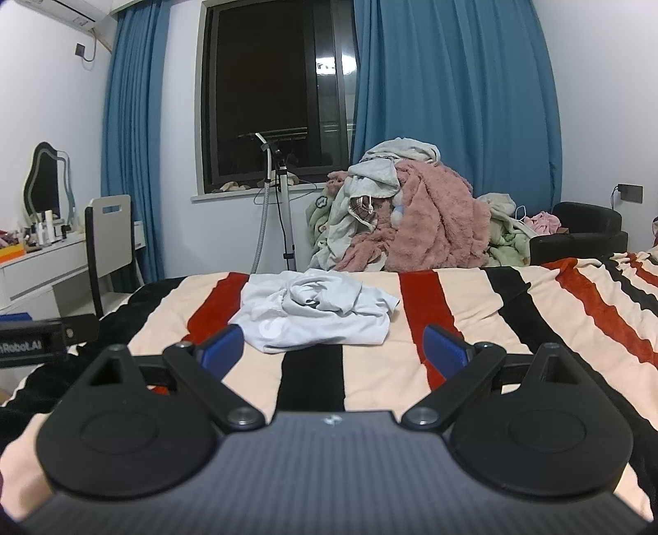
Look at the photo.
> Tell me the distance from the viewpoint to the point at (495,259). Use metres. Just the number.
1.23
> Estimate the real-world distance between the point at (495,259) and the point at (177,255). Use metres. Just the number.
1.85
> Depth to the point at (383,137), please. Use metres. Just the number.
1.64
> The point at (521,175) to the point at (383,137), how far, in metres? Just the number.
0.94
